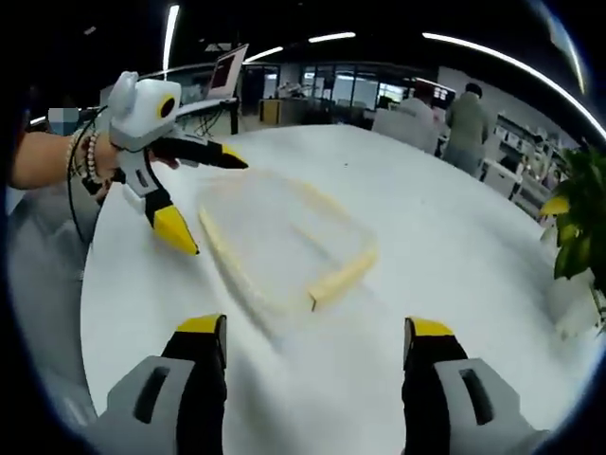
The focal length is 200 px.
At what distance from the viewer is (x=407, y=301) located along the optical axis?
0.604 ft

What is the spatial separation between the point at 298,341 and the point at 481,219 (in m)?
0.48

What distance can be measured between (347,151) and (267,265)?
1.614 feet

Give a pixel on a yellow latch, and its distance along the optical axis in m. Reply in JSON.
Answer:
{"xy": [341, 275], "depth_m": 0.199}

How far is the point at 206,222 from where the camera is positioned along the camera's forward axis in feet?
0.83

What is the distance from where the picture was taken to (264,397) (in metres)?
0.11

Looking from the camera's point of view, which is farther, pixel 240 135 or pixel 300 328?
pixel 240 135

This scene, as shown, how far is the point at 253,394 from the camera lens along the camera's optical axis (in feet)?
0.35

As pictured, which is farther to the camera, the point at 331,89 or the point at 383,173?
the point at 331,89

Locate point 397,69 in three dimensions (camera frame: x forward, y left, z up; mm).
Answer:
(3535, -2198, 4126)

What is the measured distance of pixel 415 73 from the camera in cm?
345.0

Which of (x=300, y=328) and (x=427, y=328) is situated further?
(x=300, y=328)

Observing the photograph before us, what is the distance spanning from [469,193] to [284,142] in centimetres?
61.1

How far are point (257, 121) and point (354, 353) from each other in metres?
5.77

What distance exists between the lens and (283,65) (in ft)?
14.52

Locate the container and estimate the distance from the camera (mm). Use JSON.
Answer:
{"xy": [284, 237], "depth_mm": 249}

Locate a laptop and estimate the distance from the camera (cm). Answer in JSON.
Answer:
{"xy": [227, 71], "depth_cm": 59.5}

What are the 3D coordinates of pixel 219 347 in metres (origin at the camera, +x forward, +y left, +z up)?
(0.077, 0.044, -0.056)

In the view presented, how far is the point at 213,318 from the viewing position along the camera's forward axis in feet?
0.31

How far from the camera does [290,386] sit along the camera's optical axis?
117 millimetres
